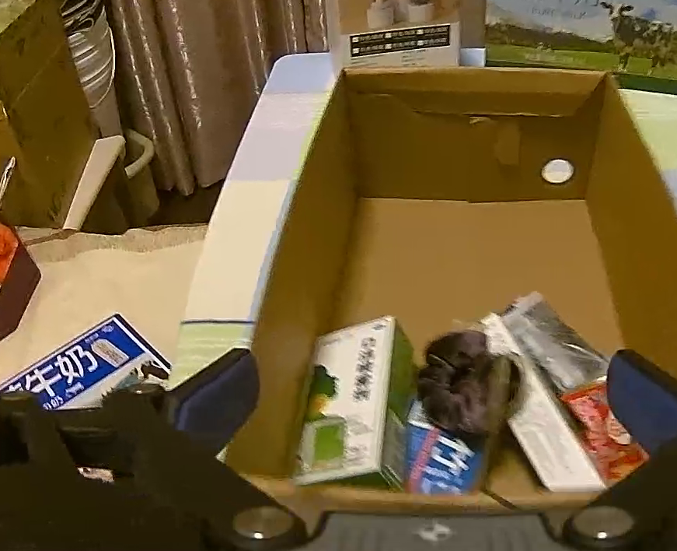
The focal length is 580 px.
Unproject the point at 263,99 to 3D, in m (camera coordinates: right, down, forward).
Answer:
(-0.094, -0.208, 0.670)

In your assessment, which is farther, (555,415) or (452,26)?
(452,26)

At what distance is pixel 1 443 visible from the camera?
0.275 ft

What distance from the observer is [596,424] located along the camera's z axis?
12.22 inches

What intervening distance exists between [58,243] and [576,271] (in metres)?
0.894

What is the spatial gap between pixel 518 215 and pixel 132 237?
0.690 metres

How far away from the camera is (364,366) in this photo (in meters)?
0.331

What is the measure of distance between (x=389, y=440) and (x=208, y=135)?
62.69 inches

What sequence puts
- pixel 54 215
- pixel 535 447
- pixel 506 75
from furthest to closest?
pixel 54 215
pixel 506 75
pixel 535 447

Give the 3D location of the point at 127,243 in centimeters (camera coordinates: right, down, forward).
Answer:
(-35.9, -4.8, 94.0)

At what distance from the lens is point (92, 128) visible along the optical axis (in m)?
1.327

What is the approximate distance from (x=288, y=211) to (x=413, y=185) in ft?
0.698

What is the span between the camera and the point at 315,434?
1.012 feet

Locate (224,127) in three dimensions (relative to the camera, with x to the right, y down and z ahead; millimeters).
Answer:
(-364, -449, 1741)

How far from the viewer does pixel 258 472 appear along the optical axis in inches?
9.92

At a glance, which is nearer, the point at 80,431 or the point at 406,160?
the point at 80,431

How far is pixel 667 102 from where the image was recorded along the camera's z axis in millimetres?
585

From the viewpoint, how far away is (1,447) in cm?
8.3

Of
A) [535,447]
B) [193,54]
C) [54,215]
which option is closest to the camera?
[535,447]

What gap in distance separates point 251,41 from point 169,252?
35.29 inches

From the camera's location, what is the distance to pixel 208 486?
0.073 metres

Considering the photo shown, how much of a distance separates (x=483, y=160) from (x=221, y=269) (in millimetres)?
236

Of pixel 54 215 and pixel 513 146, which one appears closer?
pixel 513 146
